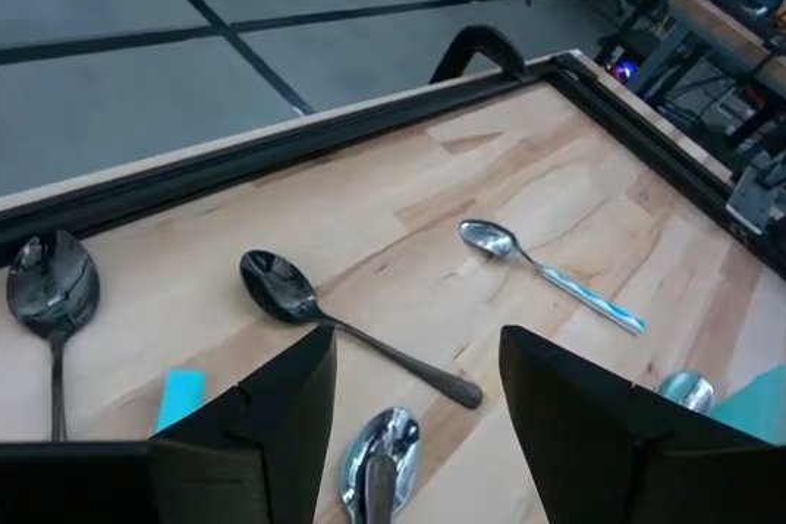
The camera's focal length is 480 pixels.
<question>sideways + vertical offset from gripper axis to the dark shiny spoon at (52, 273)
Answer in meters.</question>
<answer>The gripper should go 0.167 m left and 0.027 m down.</answer>
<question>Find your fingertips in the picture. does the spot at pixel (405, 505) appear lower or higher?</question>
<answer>The spot at pixel (405, 505) is lower in the picture.</answer>
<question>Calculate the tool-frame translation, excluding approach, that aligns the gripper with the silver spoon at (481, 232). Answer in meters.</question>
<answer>To center the silver spoon at (481, 232) on the tool axis, the gripper moves 0.078 m right and 0.055 m down.</answer>
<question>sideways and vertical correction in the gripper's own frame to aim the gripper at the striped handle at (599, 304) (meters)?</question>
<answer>In the tool frame, pointing the fingers straight at the striped handle at (599, 304) calls for a shift of 0.178 m right and 0.112 m down.</answer>
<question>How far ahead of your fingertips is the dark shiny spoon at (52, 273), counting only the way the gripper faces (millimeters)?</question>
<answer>116 mm forward.</answer>
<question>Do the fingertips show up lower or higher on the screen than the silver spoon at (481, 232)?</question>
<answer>The fingertips are lower in the picture.</answer>
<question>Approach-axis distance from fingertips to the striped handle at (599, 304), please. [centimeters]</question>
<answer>26.7 cm.</answer>
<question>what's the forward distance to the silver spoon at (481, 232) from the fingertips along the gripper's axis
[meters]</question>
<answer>0.287 m in the pointing direction.</answer>
